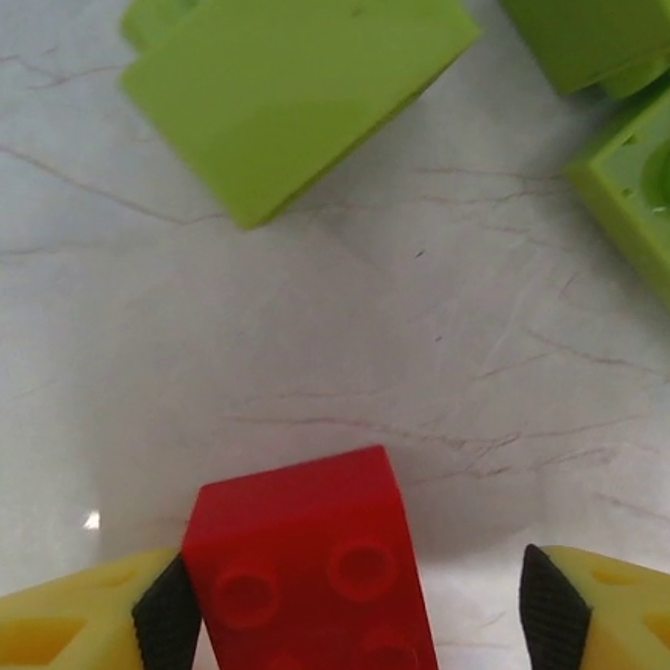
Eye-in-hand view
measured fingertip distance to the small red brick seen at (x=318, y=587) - 1.1 cm
